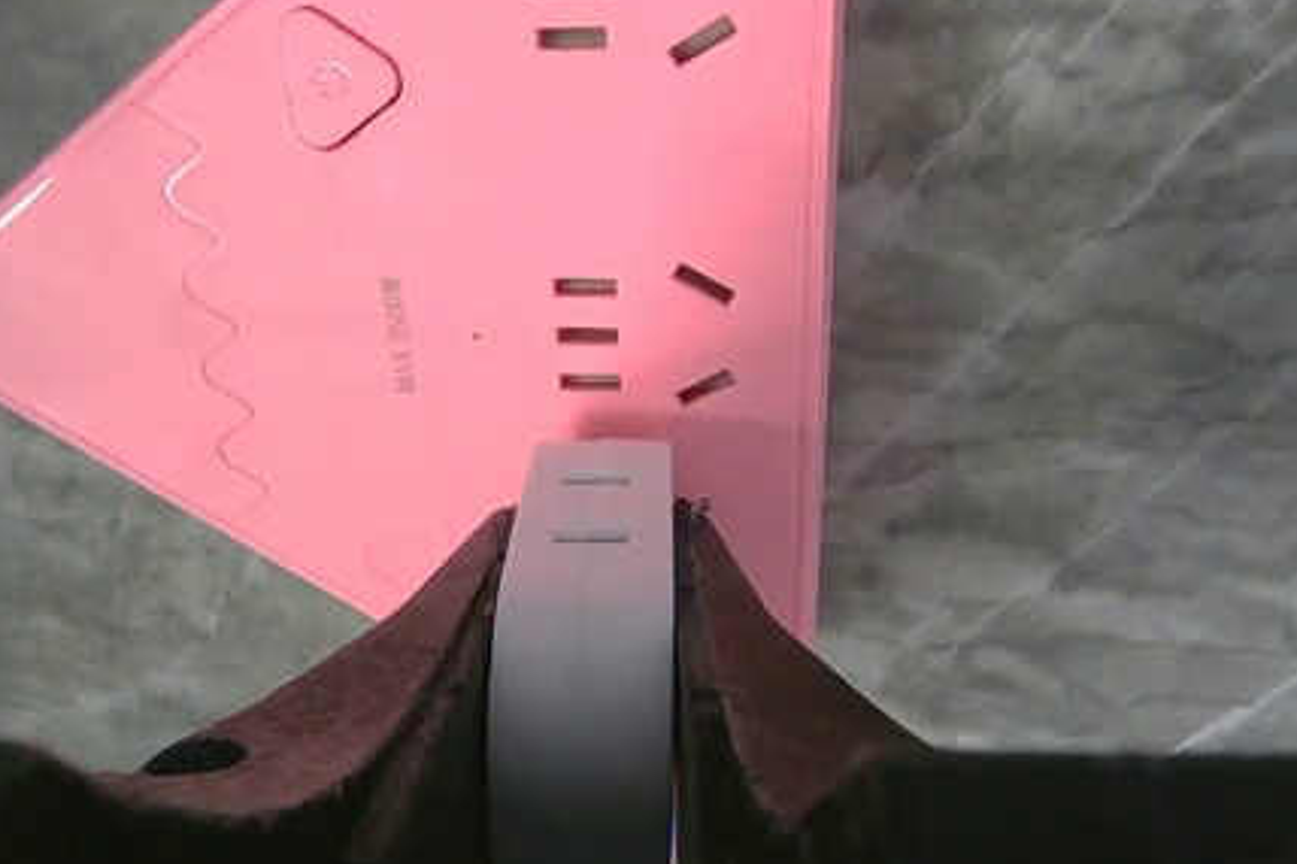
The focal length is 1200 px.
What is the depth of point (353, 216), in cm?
13.9
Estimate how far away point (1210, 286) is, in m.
0.160
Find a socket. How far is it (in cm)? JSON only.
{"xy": [474, 192], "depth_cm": 13.6}
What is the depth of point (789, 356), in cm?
14.1
